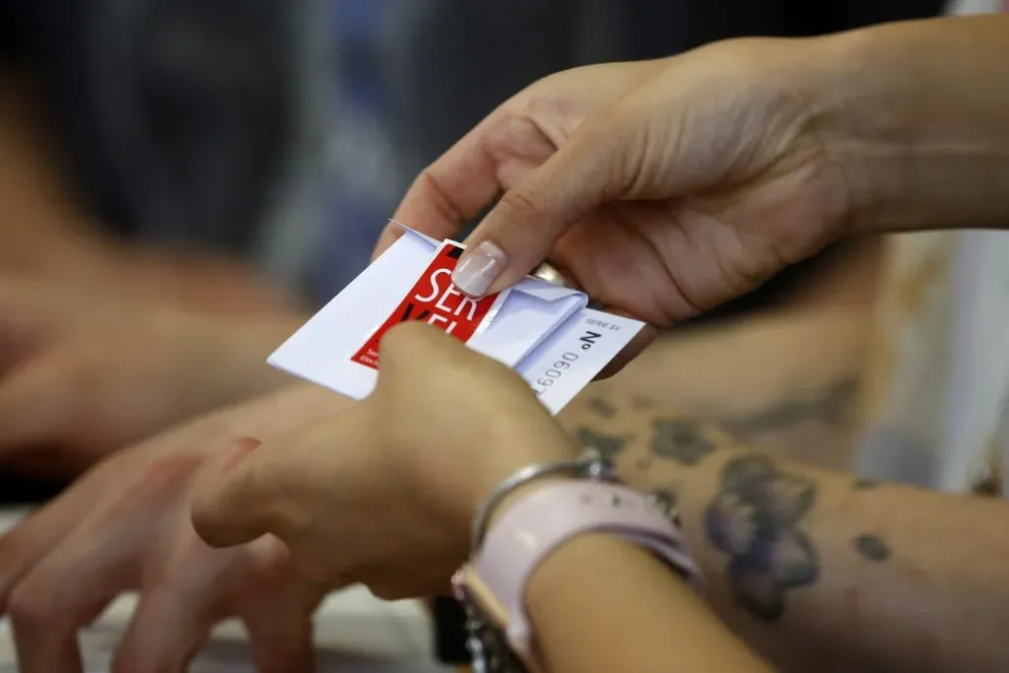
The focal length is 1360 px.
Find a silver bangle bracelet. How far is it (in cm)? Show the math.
Position in the image: (533, 474)
Opposite edges: (473, 516), (601, 456)
Size in the image = √((601 − 473)² + (516 − 456)²) = 141 px
Actual size ≈ 4.3 cm
Depth = focal length × actual size / size in the image = 1360 × 4.3 / 141 = 41.5 cm
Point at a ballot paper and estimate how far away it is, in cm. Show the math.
Position in the image: (484, 325)
Opposite edges: (284, 343), (638, 331)
Size in the image = √((638 − 284)² + (343 − 331)²) = 354 px
Actual size ≈ 13.3 cm
Depth = focal length × actual size / size in the image = 1360 × 13.3 / 354 = 51.1 cm
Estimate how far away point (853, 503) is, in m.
0.598
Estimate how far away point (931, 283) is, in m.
0.764
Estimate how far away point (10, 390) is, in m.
0.728
